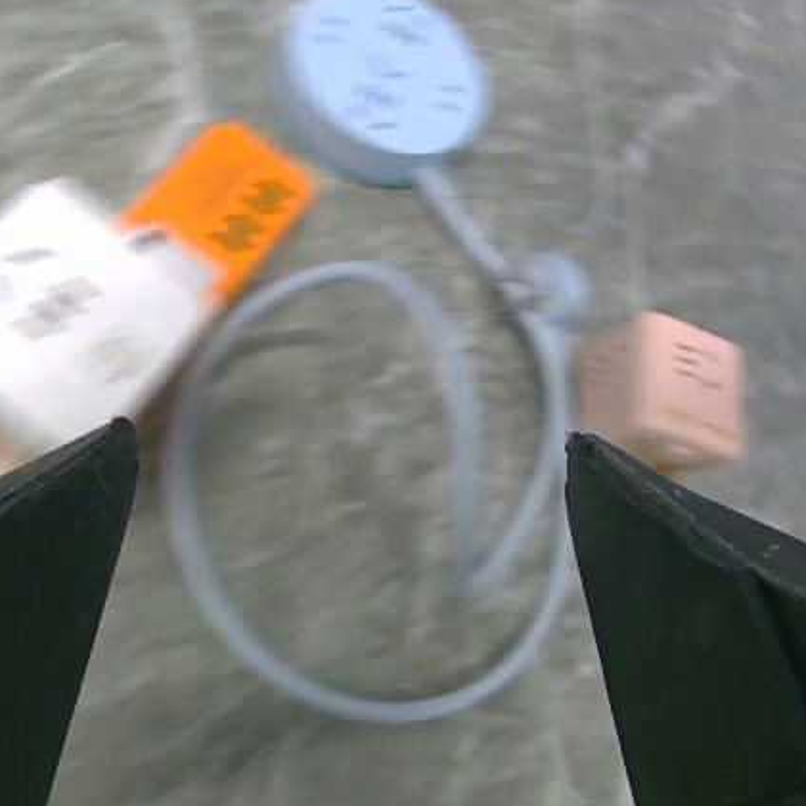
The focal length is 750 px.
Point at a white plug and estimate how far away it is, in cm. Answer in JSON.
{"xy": [46, 332], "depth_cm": 19.3}
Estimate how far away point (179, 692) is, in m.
0.259
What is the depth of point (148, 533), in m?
0.272
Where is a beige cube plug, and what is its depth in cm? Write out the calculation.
Position in the image: (659, 380)
Edges: (581, 393), (743, 393)
Apparent span = 743 − 581 = 162 px
Physical span ≈ 7.1 cm
Distance = focal length × physical span ÷ apparent span = 750 × 7.1 ÷ 162 = 32.9 cm
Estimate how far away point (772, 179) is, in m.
0.498
